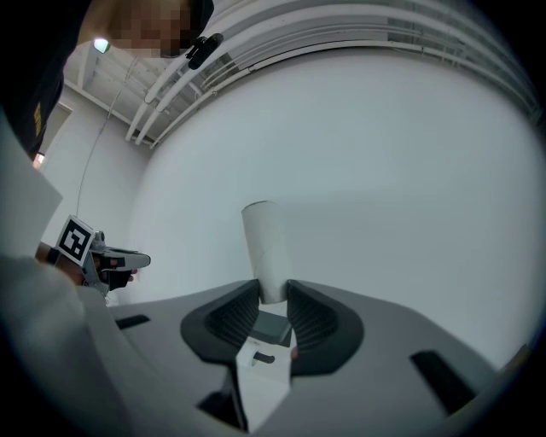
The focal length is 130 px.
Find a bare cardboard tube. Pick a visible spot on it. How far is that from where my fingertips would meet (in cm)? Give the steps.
Where the fingertips would meet: pixel (265, 275), depth ~ 10.7 cm
Bare cardboard tube: pixel (266, 247), depth ~ 9.3 cm
Forward = object depth - fingertip depth = 9.3 - 10.7 = -1.4 cm
Right of the fingertips ~ 0.2 cm
Down from the fingertips ~ -2.9 cm
Total distance = sqrt(forward**2 + right**2 + down**2) = sqrt((-1.4)**2 + 0.2**2 + (-2.9)**2) = 3.2 cm
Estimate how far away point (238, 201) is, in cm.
40.0
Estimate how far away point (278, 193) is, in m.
0.348
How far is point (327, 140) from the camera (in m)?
0.326
